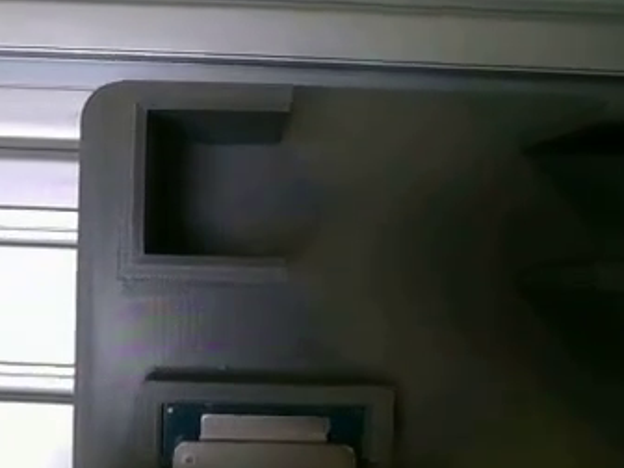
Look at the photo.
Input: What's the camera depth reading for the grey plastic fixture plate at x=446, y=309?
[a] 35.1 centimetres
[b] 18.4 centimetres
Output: [b]
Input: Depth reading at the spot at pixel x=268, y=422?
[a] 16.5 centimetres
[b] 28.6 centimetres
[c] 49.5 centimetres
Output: [a]
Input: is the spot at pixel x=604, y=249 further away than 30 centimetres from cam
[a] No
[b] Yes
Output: [a]
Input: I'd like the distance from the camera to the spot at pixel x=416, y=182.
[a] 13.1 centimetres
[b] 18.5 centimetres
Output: [b]
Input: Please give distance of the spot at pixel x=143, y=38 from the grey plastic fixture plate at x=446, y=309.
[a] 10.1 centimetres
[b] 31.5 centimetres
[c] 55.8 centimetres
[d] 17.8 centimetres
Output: [a]
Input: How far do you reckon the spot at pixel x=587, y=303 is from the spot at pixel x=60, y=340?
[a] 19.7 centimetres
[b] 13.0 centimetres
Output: [b]
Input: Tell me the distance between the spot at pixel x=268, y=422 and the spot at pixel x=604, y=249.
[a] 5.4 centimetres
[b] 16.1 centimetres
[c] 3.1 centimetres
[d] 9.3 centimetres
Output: [d]
